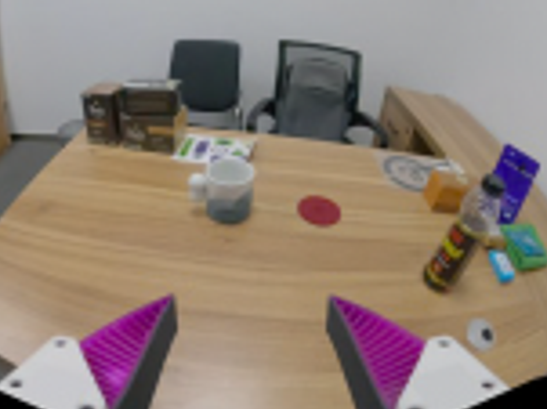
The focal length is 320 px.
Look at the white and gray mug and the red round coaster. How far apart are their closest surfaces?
10.6 centimeters
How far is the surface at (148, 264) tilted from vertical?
90°
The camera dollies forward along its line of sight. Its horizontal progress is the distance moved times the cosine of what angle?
39°
